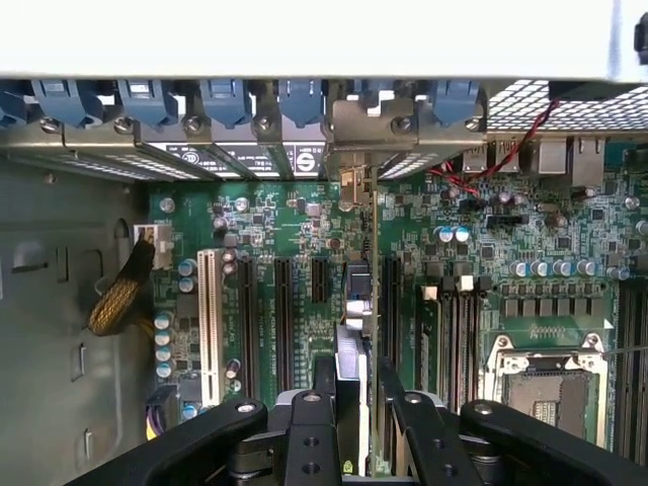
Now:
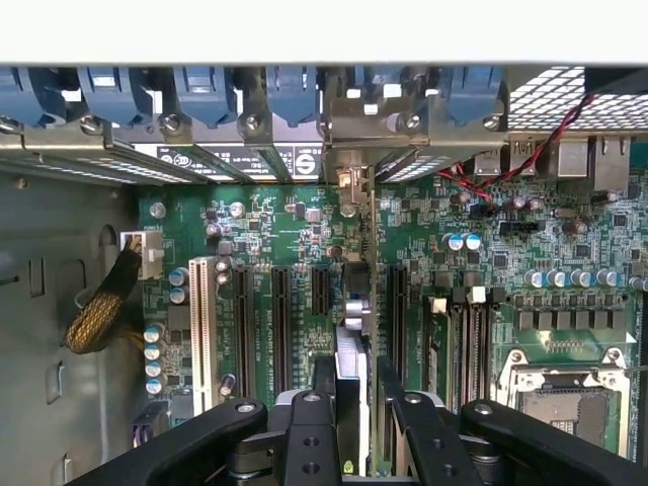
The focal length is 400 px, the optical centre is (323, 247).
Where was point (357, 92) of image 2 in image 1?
[356, 97]
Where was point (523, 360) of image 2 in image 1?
[509, 345]
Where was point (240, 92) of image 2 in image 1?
[254, 97]
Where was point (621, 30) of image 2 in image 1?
[566, 52]
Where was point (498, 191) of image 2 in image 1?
[485, 187]
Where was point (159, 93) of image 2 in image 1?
[183, 98]
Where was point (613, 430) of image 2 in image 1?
[592, 410]
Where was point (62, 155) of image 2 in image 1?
[93, 152]
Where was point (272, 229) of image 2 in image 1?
[275, 223]
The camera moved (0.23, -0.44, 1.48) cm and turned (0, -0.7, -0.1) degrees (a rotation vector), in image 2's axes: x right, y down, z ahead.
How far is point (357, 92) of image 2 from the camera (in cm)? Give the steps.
Same point in image 1: (356, 97)
Lens distortion: small
Corrected for the turn = (356, 97) rotated by (0, 0.7, 0.1) degrees = (361, 97)
Disparity in y = 97 - 92 = 5 px, too small to triangulate
Depth ~ 10.0 cm
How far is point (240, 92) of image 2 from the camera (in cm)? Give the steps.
Same point in image 1: (254, 97)
Lens distortion: small
Corrected for the turn = (254, 97) rotated by (0, 0.7, 0.1) degrees = (259, 97)
Disparity in x = 259 - 240 = 19 px
Pixels from centre = 259 - 323 = -64 px
Depth = (focal length * move right - pixels from centre * move ahead) / disparity = (400 * 0.23 - (-64) * 1.48) / 19 = (92 - (-94.72)) / 19 = 186.72 / 19 = 9.8 cm
